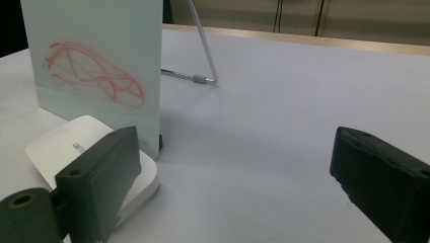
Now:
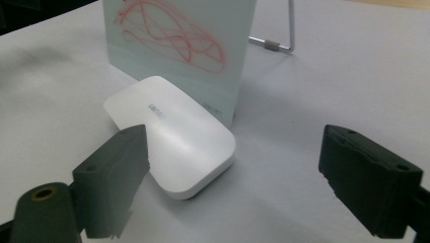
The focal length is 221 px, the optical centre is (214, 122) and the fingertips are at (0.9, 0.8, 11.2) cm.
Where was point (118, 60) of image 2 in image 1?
[48, 103]
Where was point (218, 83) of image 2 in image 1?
[141, 116]
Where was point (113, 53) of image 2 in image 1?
[42, 97]
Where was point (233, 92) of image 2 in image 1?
[155, 123]
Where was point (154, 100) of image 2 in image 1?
[79, 139]
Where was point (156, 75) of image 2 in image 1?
[86, 114]
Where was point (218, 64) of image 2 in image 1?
[139, 99]
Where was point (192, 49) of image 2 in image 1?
[115, 87]
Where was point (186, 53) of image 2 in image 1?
[111, 91]
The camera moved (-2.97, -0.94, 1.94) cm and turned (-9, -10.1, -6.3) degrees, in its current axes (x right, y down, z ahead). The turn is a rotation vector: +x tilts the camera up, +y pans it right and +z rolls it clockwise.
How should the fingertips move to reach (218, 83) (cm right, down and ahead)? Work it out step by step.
Match in image 1: (141, 116)
Lens distortion: small
Without the rotation = (141, 116) rotated by (9, 10.1, 6.3) degrees = (184, 76)
Parallax in x = 184 - 218 = -34 px
Pixels from centre = 184 - 214 = -30 px
Depth = (focal length × move right - pixels from centre × move ahead) / parallax = (221 × (-2.97) - (-30) × 1.94) / (-34) = (-656.37 - (-58.2)) / (-34) = -598.17 / (-34) = 17.6 cm
Right of the camera = (x - centre x) × depth / focal length = (218 - 214) × 17.6 / 221 = 0.3 cm
Down from the camera = (y - centre y) × depth / focal length = (83 - 122) × 17.6 / 221 = -3.1 cm
Offset = (right, down, depth) - fingertips = (0.3, -3.1, 17.6) - (0.9, 0.8, 11.2) = (-0.6, -3.9, 6.4) cm
Between the fingers? no
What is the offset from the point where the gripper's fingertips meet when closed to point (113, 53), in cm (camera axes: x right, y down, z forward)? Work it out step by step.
Match in image 1: (42, 97)
Lens distortion: small
Without the rotation = (42, 97) rotated by (9, 10.1, 6.3) degrees = (98, 50)
Parallax in x = 98 - 113 = -15 px
Pixels from centre = 98 - 214 = -116 px
Depth = (focal length × move right - pixels from centre × move ahead) / parallax = (221 × (-2.97) - (-116) × 1.94) / (-15) = (-656.37 - (-225.04)) / (-15) = -431.33 / (-15) = 28.8 cm
Right of the camera ≈ -13.2 cm
Down from the camera ≈ -9.1 cm
Offset = (right, down, depth) - fingertips = (-13.2, -9.1, 28.8) - (0.9, 0.8, 11.2) = (-14.1, -9.9, 17.6) cm
Between the fingers? no
